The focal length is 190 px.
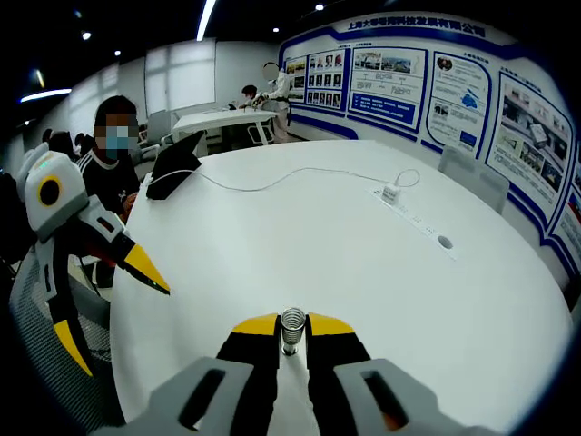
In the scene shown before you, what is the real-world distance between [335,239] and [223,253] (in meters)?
0.177

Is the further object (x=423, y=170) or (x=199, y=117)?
(x=199, y=117)

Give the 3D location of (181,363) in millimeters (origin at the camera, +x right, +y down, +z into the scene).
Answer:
(-120, 149, 138)

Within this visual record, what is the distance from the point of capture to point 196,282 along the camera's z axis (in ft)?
0.741

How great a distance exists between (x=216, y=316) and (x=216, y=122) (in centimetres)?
201.8

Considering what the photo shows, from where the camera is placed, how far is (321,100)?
9.212 ft

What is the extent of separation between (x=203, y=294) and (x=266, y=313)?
85 mm

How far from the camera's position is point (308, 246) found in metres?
0.293

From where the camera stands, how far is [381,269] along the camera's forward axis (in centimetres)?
25.9

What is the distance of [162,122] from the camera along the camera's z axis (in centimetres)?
198.2

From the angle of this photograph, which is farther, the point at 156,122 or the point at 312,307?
the point at 156,122

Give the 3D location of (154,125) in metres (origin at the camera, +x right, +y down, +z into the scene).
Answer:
(-2.007, -1.428, 1.953)

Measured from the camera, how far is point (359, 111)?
2.226m

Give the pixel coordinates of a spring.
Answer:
[292,338]

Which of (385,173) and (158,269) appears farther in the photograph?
(385,173)

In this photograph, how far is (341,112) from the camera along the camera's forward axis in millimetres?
2537

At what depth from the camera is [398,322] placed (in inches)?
7.50

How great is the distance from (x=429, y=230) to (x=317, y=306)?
0.307 meters
